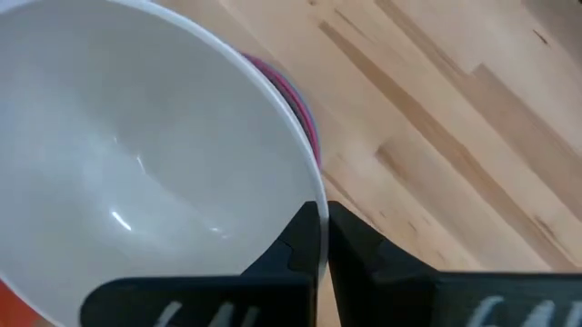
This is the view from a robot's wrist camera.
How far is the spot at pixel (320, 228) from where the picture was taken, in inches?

around 3.3 inches

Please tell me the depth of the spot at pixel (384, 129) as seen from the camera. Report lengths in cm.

around 25.5 centimetres

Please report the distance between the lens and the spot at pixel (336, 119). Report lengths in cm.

around 26.0 centimetres

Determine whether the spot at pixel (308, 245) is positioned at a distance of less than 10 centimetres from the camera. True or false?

true

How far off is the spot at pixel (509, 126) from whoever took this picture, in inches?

around 9.4 inches

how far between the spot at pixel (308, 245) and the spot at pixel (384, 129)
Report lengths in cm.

around 20.5 centimetres

